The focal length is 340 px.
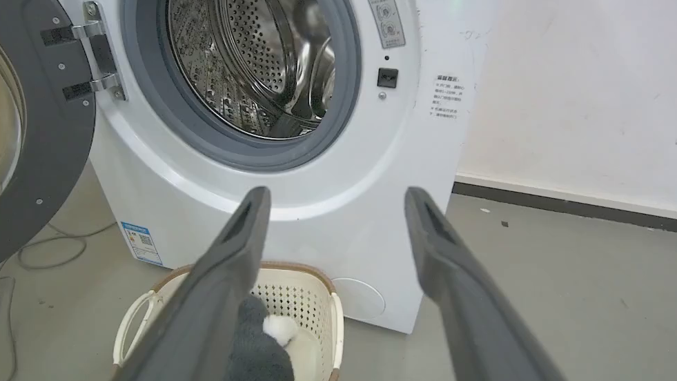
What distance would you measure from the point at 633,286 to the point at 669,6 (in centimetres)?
60.3

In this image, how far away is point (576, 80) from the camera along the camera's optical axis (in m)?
0.766

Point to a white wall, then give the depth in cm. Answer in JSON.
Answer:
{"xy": [615, 70], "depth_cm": 73.7}

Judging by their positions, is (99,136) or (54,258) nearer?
(99,136)

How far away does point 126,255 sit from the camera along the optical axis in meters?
0.803

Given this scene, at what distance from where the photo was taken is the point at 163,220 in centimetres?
63.1

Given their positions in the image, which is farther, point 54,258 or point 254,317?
point 54,258

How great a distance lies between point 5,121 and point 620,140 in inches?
46.70

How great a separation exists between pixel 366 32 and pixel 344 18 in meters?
0.028

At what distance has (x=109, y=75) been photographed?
486 millimetres

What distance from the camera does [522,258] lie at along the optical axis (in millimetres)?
831

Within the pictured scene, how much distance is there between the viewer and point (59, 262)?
77.7 centimetres

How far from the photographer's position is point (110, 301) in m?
0.696

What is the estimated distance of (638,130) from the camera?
795 millimetres

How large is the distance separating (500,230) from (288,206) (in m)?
0.635

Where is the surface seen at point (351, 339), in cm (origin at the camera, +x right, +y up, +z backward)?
(2.4, -27.8, -64.3)

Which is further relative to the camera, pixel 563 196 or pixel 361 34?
pixel 563 196

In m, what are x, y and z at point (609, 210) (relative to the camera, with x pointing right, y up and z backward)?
(0.741, -0.054, -0.924)
